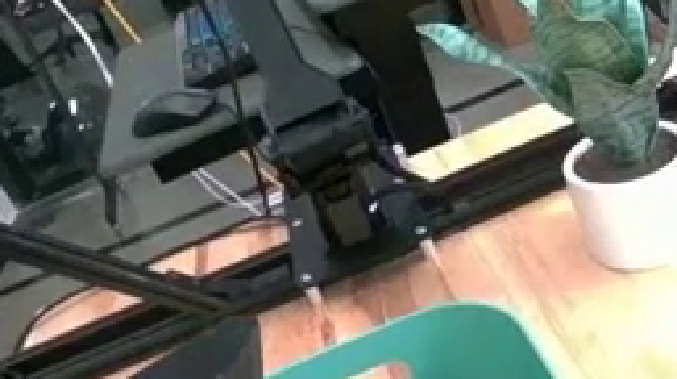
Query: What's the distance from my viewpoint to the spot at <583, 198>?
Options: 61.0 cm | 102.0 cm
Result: 61.0 cm
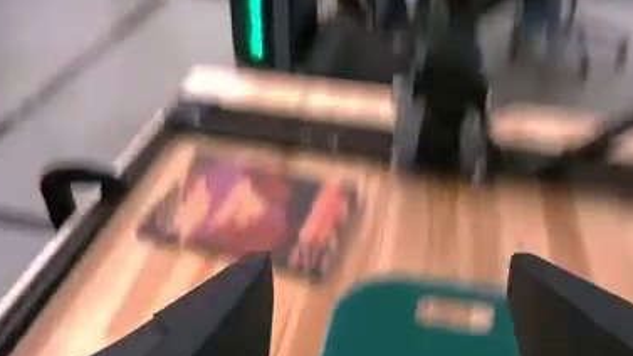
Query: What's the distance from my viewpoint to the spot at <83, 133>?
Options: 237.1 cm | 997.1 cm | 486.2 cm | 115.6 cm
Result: 237.1 cm
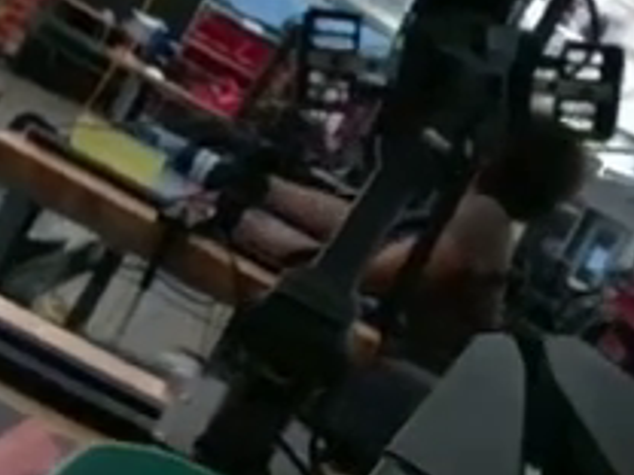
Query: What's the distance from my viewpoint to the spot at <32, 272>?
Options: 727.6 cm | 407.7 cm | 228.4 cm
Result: 228.4 cm
